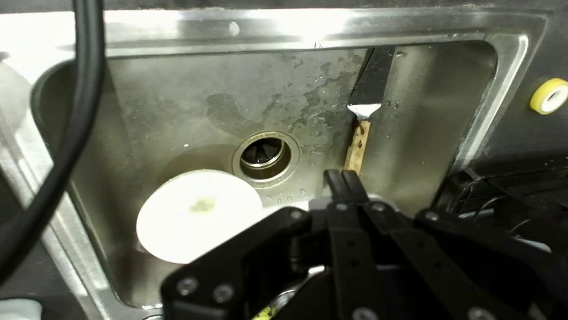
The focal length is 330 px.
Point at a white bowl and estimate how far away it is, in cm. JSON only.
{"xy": [199, 218], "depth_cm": 50.8}
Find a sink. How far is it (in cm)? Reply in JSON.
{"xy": [266, 26], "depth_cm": 26.4}
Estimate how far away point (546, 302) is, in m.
0.089
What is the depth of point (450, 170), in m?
0.464
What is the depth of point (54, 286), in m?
0.376
